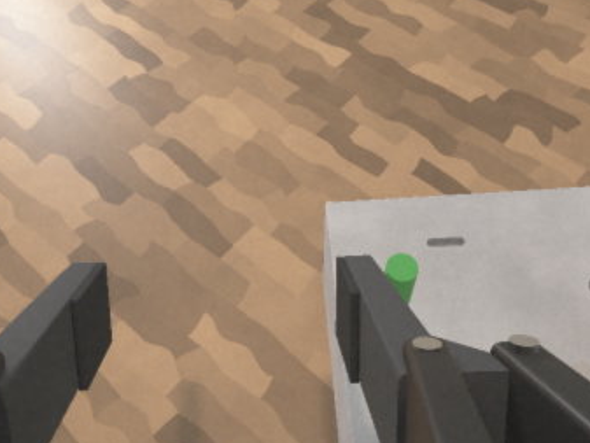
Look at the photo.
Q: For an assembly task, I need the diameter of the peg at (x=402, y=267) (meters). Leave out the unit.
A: 0.01
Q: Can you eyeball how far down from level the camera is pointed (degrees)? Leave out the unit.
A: 56
